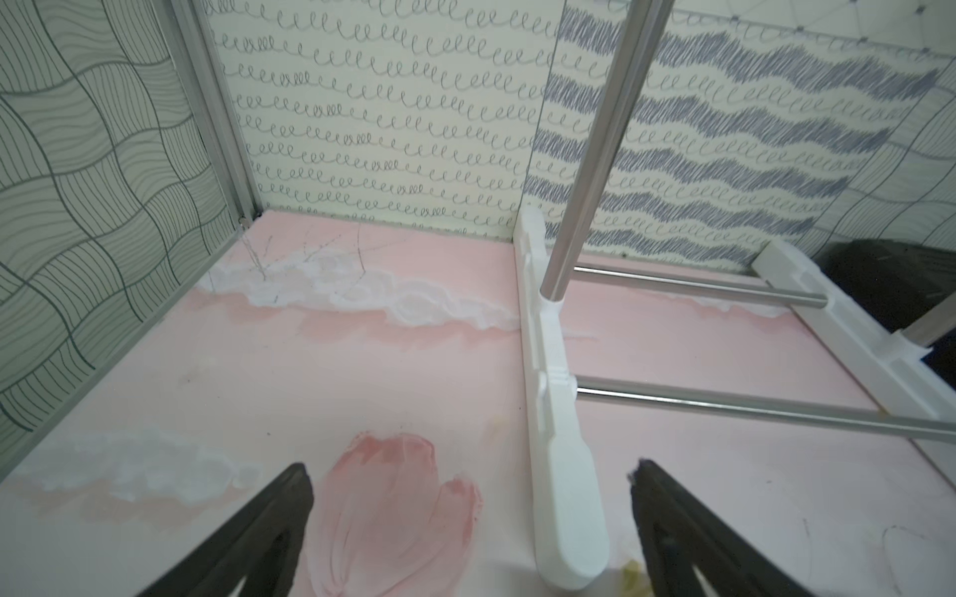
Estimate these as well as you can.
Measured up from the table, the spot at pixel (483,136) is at 120mm.
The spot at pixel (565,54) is 212mm above the table.
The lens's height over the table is 256mm.
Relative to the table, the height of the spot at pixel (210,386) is 0mm.
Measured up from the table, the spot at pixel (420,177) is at 59mm.
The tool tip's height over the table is 156mm.
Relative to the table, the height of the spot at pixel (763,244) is 32mm.
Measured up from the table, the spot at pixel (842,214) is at 89mm.
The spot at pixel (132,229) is 39mm above the table.
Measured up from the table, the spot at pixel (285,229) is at 0mm.
